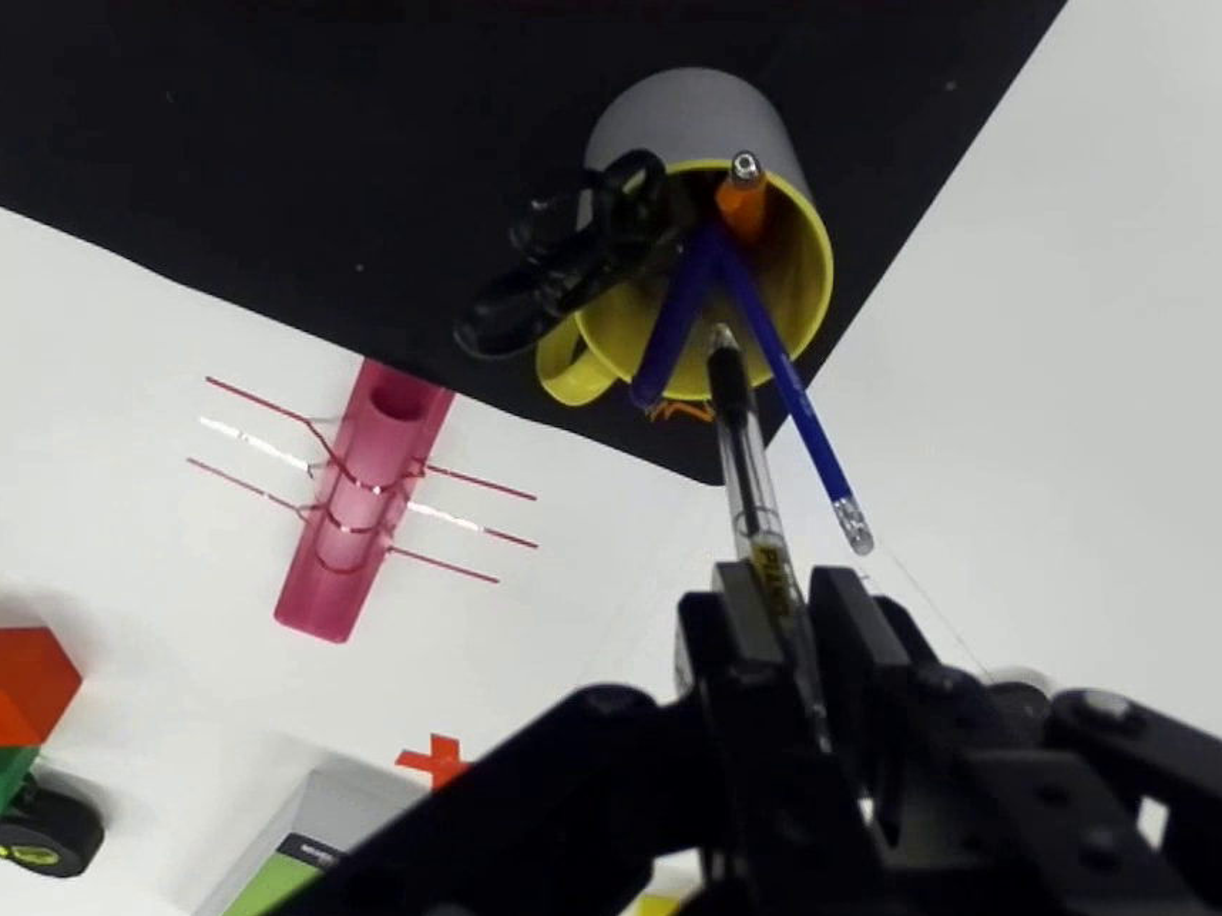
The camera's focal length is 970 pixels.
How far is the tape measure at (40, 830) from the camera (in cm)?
69.3
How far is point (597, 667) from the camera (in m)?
0.561
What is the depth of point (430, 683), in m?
0.582
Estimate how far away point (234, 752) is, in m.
0.640
